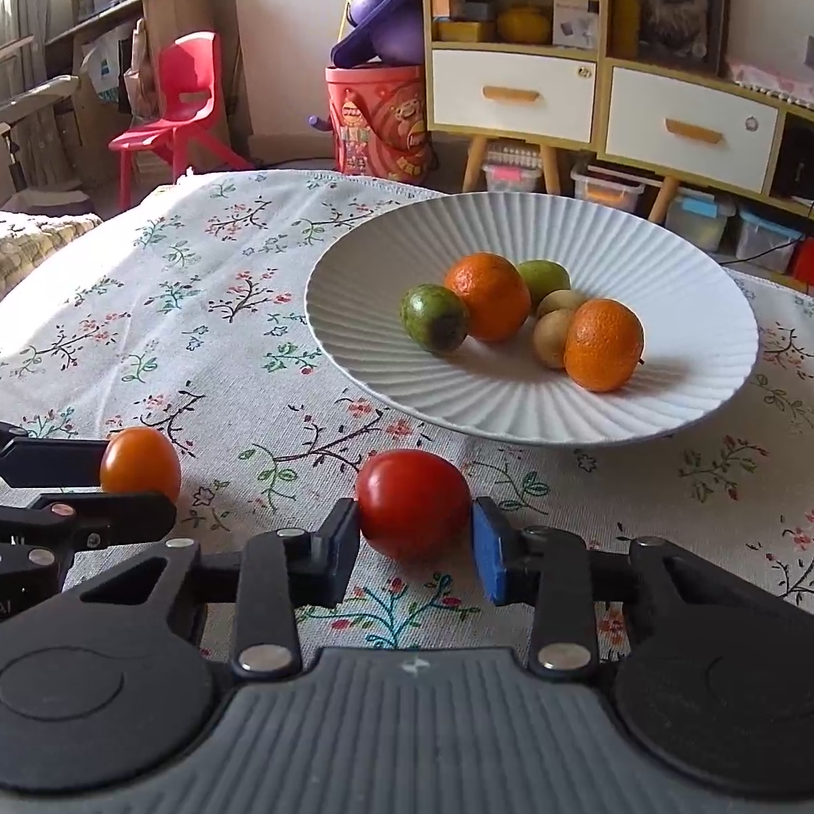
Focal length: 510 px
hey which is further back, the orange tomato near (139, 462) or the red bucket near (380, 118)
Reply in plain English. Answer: The farther one is the red bucket.
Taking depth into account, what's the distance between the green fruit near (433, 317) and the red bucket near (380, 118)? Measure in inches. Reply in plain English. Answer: It comes to 42.2 inches.
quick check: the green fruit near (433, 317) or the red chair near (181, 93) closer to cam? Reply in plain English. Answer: The green fruit is in front.
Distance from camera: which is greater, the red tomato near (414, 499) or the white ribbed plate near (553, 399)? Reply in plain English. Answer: The white ribbed plate is the more distant one.
